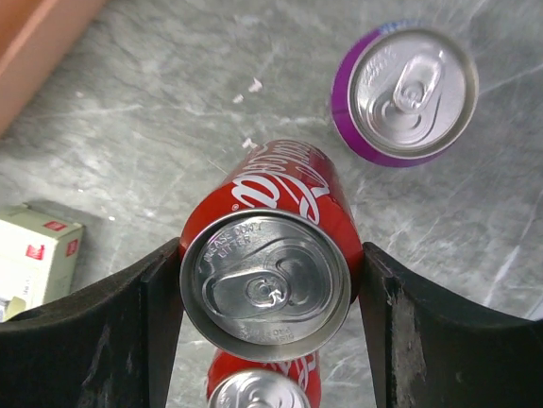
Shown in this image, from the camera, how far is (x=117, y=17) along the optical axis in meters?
0.27

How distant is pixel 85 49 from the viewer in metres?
0.27

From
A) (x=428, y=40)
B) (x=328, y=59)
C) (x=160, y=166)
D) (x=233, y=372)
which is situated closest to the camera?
(x=428, y=40)

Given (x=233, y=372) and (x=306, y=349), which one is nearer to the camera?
(x=306, y=349)

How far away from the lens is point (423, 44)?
148 mm

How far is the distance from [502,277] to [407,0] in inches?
8.61

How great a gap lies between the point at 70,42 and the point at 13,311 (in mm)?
201

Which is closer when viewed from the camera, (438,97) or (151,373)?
(151,373)

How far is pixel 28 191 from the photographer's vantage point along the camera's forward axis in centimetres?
30.0

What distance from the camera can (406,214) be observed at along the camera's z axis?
27.8 cm

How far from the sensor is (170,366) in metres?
0.12

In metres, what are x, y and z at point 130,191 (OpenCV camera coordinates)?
(-0.109, -0.010, 0.293)

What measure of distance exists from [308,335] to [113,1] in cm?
26.4

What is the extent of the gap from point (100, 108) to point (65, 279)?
137mm

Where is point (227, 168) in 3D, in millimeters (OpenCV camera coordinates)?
(-33, -27, 282)

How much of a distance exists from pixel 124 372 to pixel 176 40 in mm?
241

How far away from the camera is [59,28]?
0.25m

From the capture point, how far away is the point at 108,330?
7.5 centimetres

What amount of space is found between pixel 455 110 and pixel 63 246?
0.27 m

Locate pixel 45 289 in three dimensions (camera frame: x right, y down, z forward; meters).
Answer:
(-0.165, 0.063, 0.278)

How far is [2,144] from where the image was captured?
11.56 inches

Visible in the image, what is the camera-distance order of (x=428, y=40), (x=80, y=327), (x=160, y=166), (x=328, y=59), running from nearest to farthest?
(x=80, y=327) < (x=428, y=40) < (x=328, y=59) < (x=160, y=166)

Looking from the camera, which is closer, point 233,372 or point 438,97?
point 438,97
